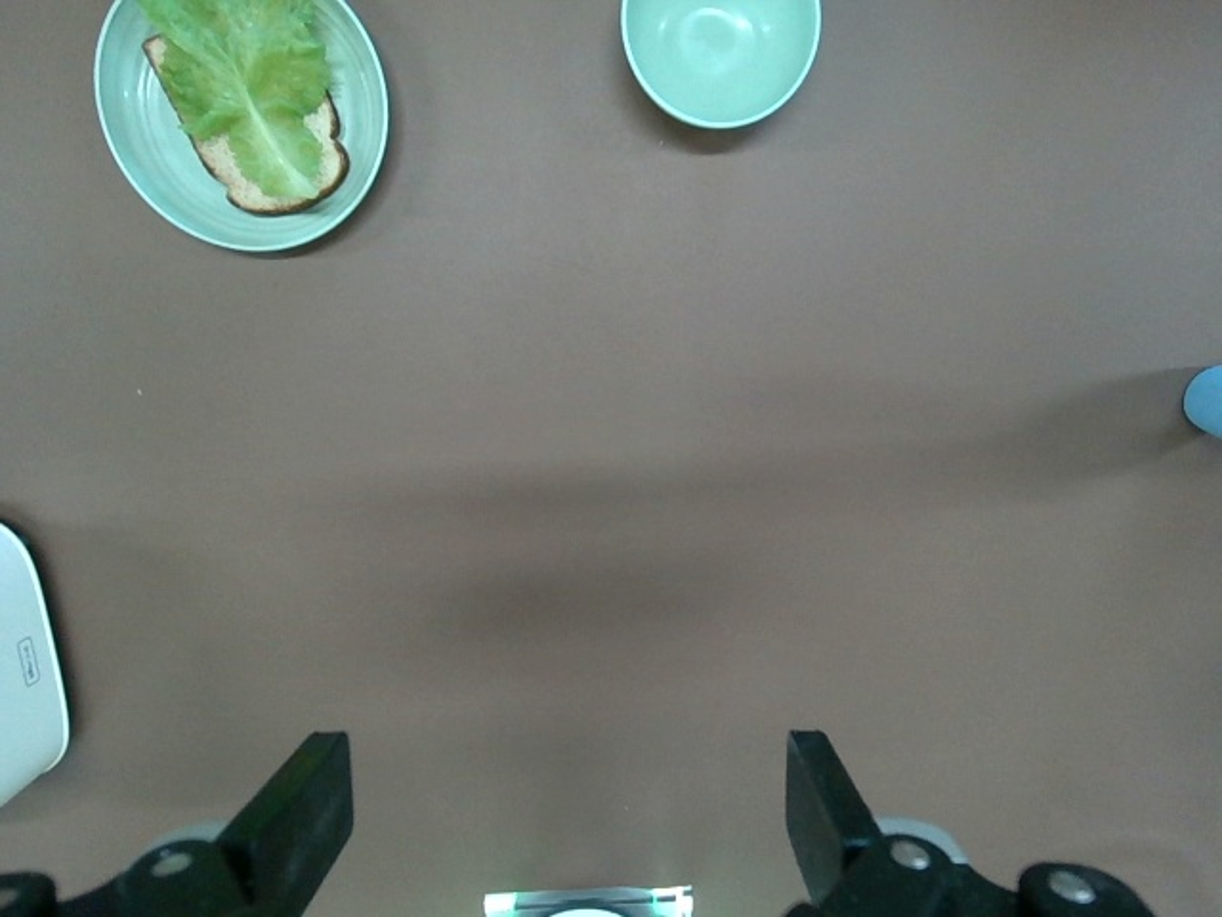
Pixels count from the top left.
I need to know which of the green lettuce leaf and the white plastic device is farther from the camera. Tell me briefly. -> My answer is the white plastic device.
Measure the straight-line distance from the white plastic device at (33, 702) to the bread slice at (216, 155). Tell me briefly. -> Around 0.443 m, point to point.
